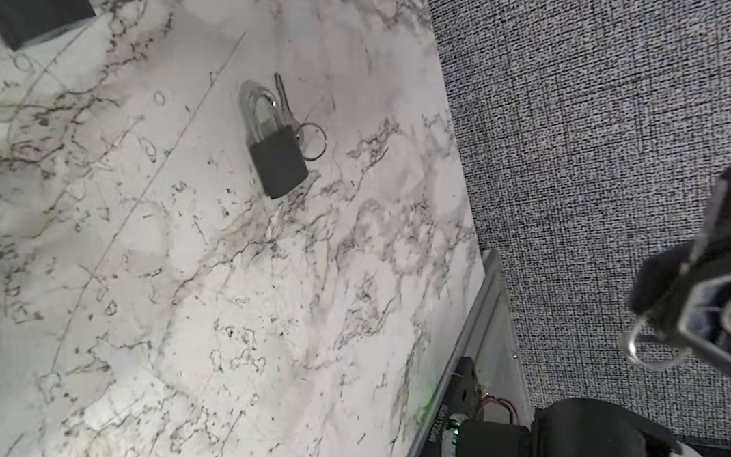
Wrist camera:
Operator: If you measured from the camera, would the spot at (281, 213) or the spot at (149, 192) be closer?
[A] the spot at (149, 192)
[B] the spot at (281, 213)
Robot: [A] the spot at (149, 192)
Operator: Give me the depth of the spot at (652, 222).
[A] 58.4 cm
[B] 102.7 cm
[C] 33.2 cm
[D] 180.6 cm
Robot: [A] 58.4 cm
Operator: If I'm looking through this camera, how far away is the spot at (47, 150)?
[A] 13.9 cm
[B] 8.1 cm
Robot: [A] 13.9 cm
Operator: What's the distance from my viewpoint to the spot at (622, 46)?
[A] 86.5 cm
[B] 139.7 cm
[C] 53.6 cm
Robot: [C] 53.6 cm
Operator: Between the spot at (609, 350) and the spot at (122, 126), which is nearer the lens?
[A] the spot at (122, 126)
[B] the spot at (609, 350)
Robot: [A] the spot at (122, 126)
